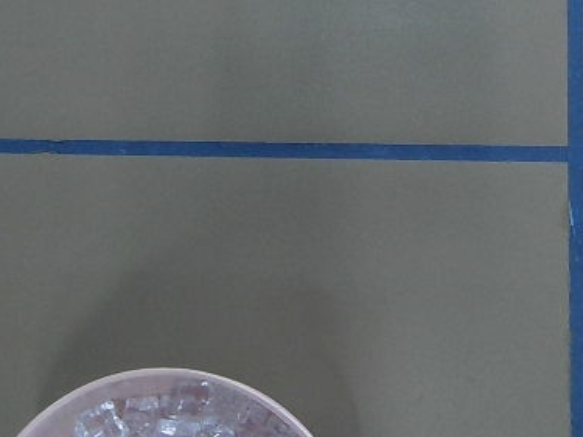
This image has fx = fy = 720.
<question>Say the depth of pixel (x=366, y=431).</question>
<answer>45.0 centimeters.</answer>
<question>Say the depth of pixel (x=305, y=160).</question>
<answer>46.4 centimeters.</answer>
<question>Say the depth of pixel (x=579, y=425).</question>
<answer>43.5 centimeters.</answer>
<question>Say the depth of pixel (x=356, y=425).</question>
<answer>45.1 centimeters.</answer>
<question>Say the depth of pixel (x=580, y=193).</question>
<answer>44.2 centimeters.</answer>
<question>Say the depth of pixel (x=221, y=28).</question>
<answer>47.6 centimeters.</answer>
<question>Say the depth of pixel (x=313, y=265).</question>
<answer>46.0 centimeters.</answer>
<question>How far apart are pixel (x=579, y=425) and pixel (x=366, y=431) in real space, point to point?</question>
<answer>12.7 centimeters.</answer>
